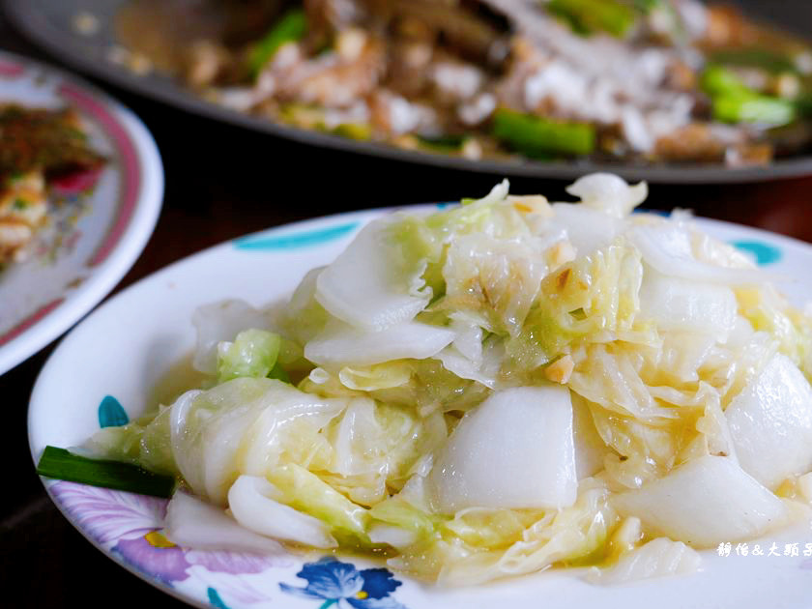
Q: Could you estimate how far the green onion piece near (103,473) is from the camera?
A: ~349 mm
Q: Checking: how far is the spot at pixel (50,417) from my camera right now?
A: ~364 mm
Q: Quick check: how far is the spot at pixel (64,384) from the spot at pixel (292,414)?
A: ~65 mm
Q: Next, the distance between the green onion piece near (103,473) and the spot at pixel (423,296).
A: ~89 mm
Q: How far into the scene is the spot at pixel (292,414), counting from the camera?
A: ~355 mm
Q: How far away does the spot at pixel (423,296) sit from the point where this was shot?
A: ~363 mm
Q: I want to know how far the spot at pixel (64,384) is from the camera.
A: ~375 mm
